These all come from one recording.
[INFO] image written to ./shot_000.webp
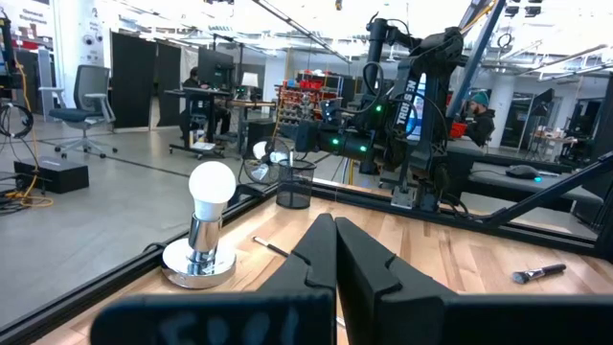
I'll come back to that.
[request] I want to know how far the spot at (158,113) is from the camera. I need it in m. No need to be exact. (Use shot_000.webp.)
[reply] The spot at (158,113) sits about 4.1 metres away.
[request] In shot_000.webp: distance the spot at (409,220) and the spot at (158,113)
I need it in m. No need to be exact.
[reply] It's about 4.2 metres.
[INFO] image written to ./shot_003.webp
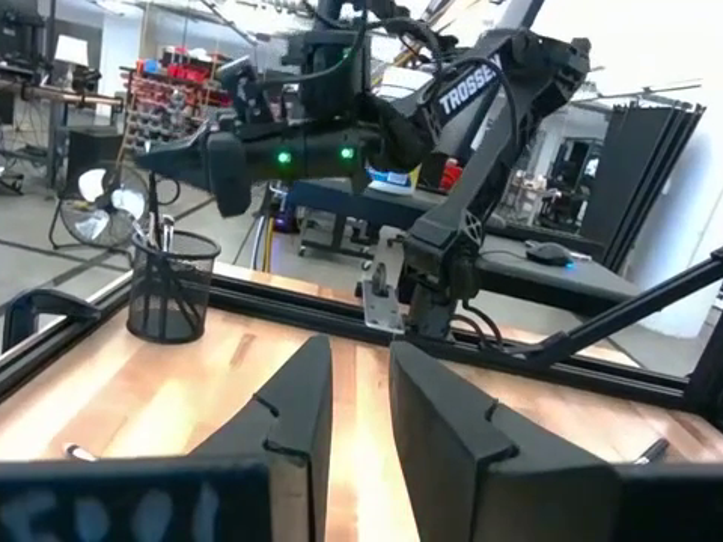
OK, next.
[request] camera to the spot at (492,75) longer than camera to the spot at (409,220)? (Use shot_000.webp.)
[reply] Yes.
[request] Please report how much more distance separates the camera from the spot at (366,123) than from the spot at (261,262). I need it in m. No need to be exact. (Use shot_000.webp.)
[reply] Around 0.2 metres deeper.
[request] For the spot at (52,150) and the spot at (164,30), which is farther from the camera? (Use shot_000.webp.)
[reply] I think the spot at (164,30).
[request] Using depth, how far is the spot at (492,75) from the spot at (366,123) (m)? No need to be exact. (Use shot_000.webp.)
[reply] About 3.7 metres, straight-line.
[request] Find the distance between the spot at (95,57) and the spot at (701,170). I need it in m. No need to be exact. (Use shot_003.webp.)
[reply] Just about 4.9 metres.
